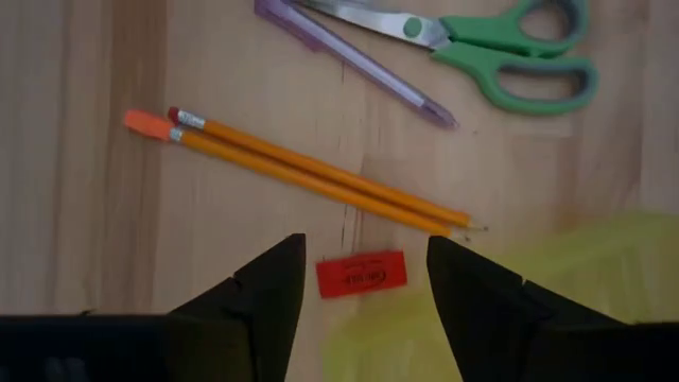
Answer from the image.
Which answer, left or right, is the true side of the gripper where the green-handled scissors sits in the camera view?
right
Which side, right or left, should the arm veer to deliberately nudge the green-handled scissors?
right
